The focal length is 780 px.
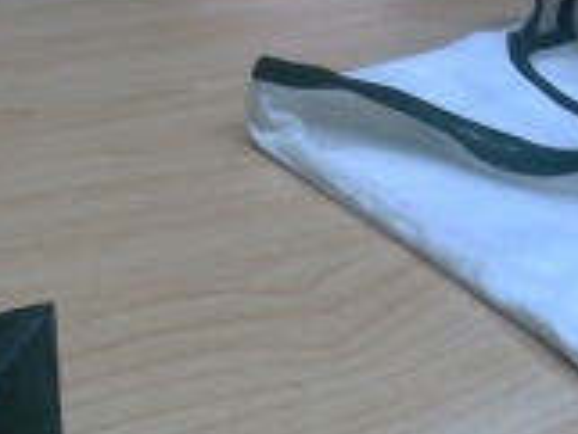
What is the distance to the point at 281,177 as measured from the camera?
0.288m

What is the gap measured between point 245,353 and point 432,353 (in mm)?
49

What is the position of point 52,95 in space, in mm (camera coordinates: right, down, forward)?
(-104, -53, 346)

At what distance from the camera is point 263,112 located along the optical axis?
11.98 inches

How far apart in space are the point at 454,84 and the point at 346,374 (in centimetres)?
20.0

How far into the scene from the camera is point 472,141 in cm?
29.5

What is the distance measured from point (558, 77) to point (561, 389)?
23.1 centimetres

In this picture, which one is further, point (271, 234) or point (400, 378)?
point (271, 234)

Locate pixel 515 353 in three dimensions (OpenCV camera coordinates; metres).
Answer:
(0.060, 0.037, 0.208)

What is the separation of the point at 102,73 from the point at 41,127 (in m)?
0.065

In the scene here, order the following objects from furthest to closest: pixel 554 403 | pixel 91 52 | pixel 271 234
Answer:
pixel 91 52 → pixel 271 234 → pixel 554 403

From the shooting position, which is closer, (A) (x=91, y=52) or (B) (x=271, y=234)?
(B) (x=271, y=234)

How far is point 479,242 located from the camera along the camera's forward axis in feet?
0.820

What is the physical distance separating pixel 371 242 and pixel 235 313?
60mm

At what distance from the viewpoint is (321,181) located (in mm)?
283

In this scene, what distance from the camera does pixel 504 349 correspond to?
20.8 cm

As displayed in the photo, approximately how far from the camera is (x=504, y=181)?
0.948ft

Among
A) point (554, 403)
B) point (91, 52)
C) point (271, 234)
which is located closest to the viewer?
point (554, 403)

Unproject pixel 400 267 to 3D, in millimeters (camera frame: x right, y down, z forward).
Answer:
(34, 16, 240)

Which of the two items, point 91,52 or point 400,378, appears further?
point 91,52

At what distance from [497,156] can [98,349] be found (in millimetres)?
166

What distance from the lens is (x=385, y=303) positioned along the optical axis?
0.223 metres

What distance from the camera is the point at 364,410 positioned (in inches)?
7.26
